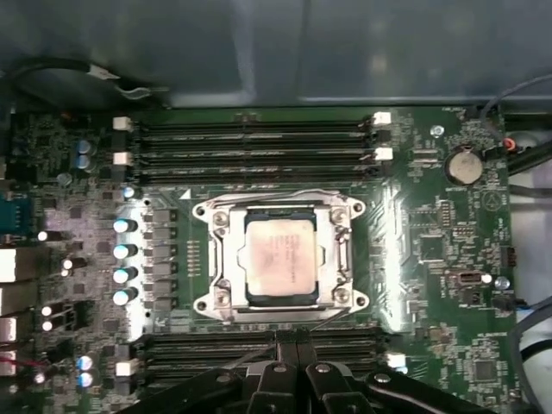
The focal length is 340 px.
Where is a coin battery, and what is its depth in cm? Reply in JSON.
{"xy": [464, 166], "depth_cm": 20.4}
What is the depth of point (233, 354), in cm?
19.7
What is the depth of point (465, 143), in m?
0.212
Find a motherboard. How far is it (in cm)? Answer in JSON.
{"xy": [431, 250], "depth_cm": 20.7}
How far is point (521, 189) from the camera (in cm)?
22.3
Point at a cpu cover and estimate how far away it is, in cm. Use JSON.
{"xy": [225, 250], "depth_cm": 19.8}
